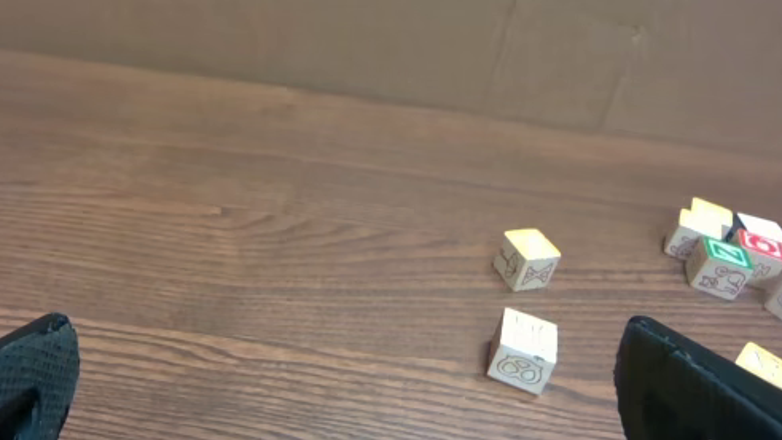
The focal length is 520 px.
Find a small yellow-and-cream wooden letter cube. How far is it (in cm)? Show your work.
Position in the image: (523, 348)
Opposite edges: (511, 385), (537, 318)
Size in the image = √((537 − 511)² + (385 − 318)²) = 72 px
Actual size ≈ 4.0 cm
Distance = focal length × actual size / size in the image = 520 × 4.0 / 72 = 28.9 cm
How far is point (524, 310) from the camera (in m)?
0.348
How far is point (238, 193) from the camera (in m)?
0.421
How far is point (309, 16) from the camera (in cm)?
58.7
